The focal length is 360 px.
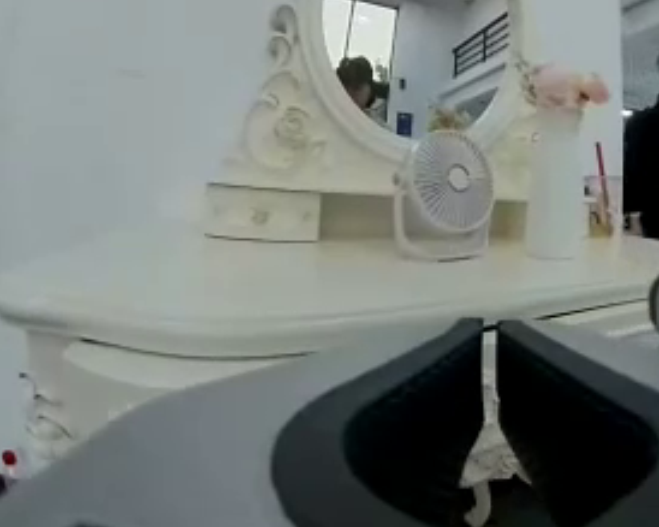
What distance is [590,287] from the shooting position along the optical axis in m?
0.34

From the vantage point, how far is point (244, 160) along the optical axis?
662mm

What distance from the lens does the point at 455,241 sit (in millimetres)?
479

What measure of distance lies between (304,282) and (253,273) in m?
0.06

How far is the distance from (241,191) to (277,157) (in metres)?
0.13

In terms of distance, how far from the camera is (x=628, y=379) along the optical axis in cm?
5.5

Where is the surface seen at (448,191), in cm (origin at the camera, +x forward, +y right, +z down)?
(46.1, 15.2, -9.2)

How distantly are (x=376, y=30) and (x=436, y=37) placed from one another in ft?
0.46

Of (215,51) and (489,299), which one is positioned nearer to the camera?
(489,299)

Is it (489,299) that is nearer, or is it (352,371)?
(352,371)

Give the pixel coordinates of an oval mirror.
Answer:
[414,37]

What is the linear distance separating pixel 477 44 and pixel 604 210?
1.603 feet

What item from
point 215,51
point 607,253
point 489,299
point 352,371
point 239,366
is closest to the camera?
point 352,371

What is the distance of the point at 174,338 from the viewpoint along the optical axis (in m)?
0.29

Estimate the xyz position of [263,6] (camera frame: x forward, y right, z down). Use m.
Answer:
(0.608, -0.162, -0.457)

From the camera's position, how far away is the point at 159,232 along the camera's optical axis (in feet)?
2.03

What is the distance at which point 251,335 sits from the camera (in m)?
0.30

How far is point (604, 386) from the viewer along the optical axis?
57 millimetres
